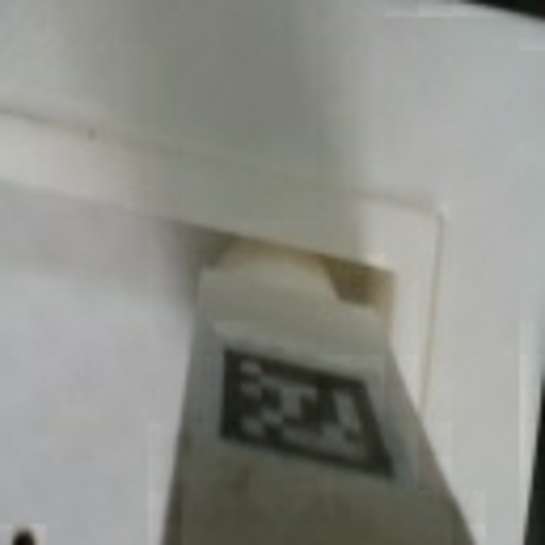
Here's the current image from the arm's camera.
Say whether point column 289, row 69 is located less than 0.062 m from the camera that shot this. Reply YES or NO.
NO.

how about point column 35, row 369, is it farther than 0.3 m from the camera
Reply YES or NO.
NO.

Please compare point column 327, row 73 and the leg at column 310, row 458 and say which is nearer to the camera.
The leg at column 310, row 458, by the look of it.

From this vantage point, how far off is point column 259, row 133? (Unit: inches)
4.5 in.

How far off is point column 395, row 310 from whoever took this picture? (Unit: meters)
Maybe 0.118 m.

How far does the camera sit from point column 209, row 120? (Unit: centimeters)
Roughly 11.3 cm from the viewpoint.

